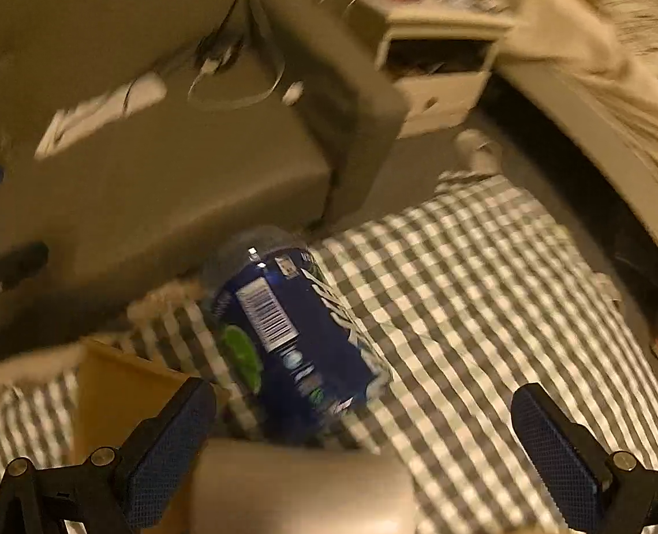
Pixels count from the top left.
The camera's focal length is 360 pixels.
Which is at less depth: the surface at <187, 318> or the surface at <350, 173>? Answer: surface at <187, 318>
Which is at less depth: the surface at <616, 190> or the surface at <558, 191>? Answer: surface at <616, 190>
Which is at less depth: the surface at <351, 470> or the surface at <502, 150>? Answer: surface at <351, 470>
